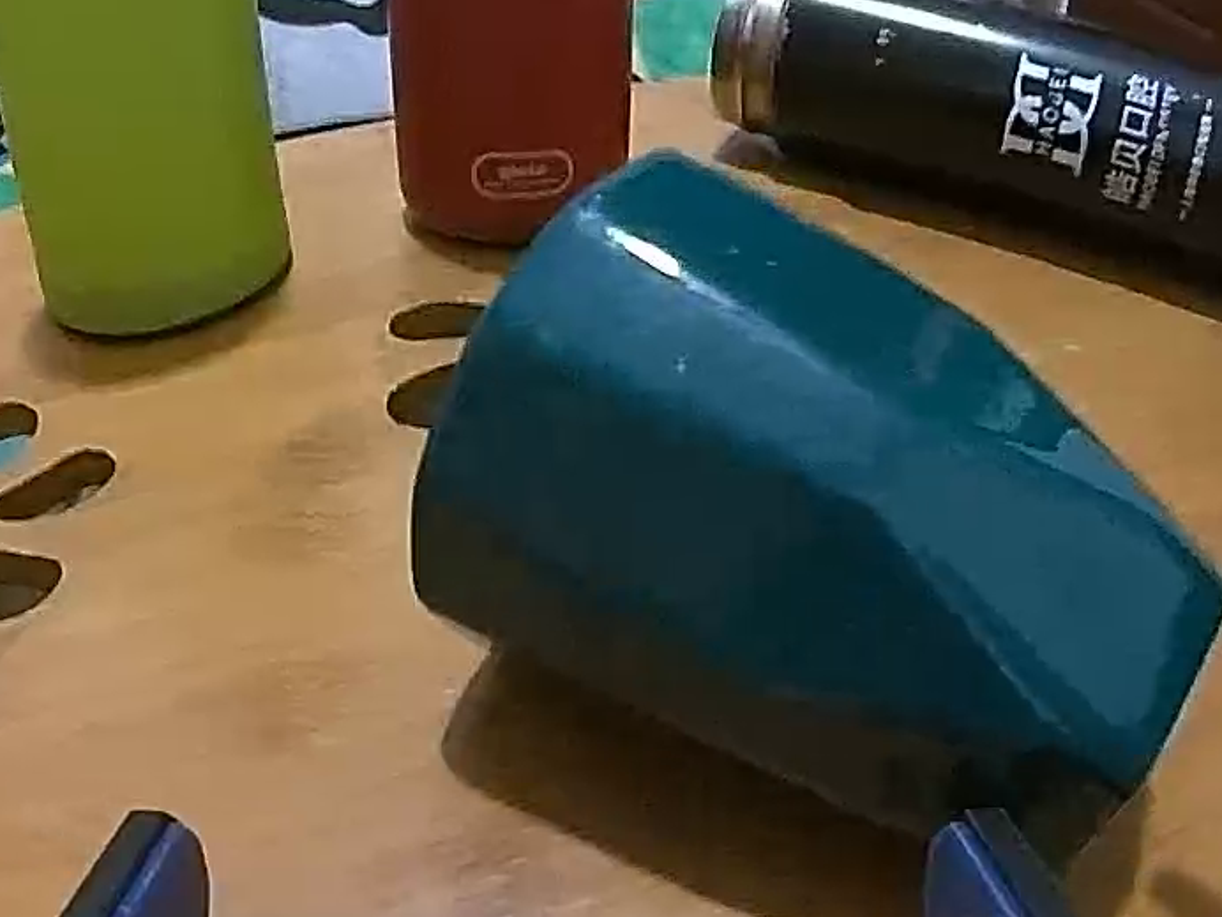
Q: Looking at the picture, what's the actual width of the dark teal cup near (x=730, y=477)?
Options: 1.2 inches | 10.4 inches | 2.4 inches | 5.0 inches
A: 2.4 inches
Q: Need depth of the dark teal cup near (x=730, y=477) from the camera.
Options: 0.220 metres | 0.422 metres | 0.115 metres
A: 0.115 metres
